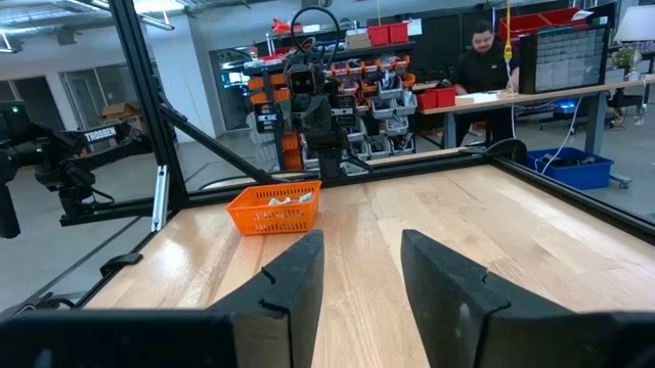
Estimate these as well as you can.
**Question:** Between the spot at pixel (x=33, y=20) and the spot at pixel (x=421, y=183), which is nearer the lens?
**Answer:** spot at pixel (x=421, y=183)

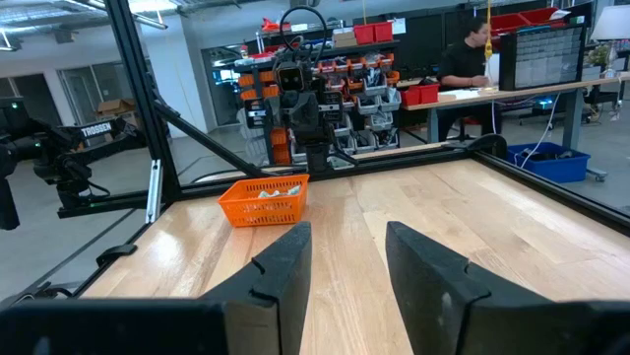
**Question:** Between the spot at pixel (x=33, y=253) and the spot at pixel (x=325, y=263), which is nearer the lens?
**Answer:** spot at pixel (x=325, y=263)

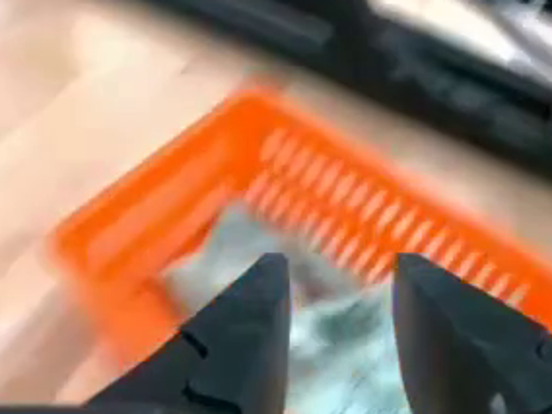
**Question:** Between the spot at pixel (x=158, y=102) and the spot at pixel (x=383, y=294), which is nearer the lens?
**Answer:** spot at pixel (x=383, y=294)

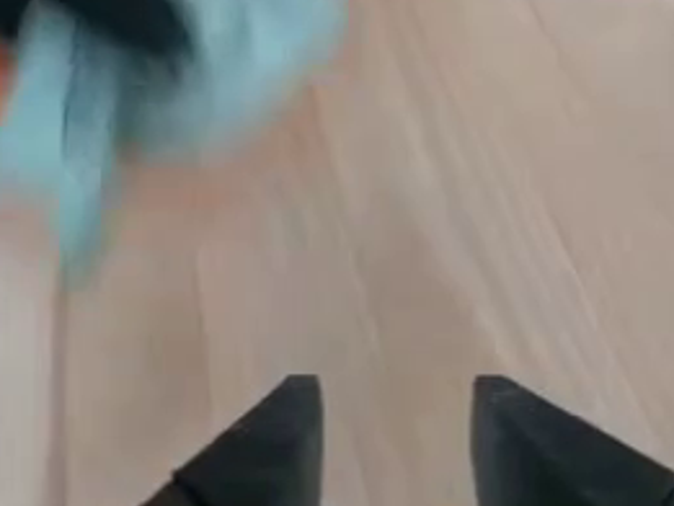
**Question:** Between the spot at pixel (x=600, y=272) and the spot at pixel (x=290, y=246), which is nearer the lens?
**Answer:** spot at pixel (x=600, y=272)

